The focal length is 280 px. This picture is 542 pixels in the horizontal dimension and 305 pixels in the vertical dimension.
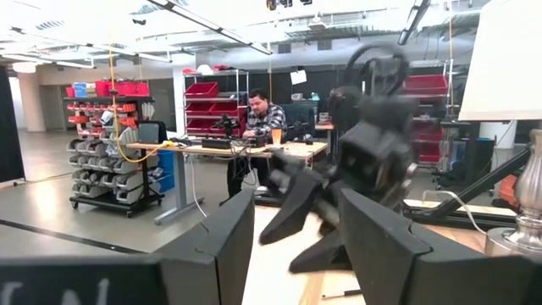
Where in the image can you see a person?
[263, 127]

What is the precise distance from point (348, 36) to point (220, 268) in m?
5.567

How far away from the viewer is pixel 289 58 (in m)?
5.195

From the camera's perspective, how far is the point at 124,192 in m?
3.130

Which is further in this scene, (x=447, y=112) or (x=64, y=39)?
(x=64, y=39)

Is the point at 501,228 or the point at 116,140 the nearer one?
the point at 501,228

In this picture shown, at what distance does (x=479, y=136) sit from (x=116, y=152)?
4.540 m

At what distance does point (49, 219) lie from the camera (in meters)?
3.043

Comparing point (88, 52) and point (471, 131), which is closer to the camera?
point (471, 131)

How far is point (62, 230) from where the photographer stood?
2.813 m

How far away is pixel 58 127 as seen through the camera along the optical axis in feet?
17.908

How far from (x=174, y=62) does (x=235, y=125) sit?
120.51 inches

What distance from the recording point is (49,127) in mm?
5439

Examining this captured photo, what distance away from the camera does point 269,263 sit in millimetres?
522

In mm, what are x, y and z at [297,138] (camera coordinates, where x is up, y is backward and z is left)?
(174, -2870, -255)

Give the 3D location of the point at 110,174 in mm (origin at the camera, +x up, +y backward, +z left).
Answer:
(-230, -3174, 1897)

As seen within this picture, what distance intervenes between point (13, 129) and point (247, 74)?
12.356ft

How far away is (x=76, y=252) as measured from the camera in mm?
2400
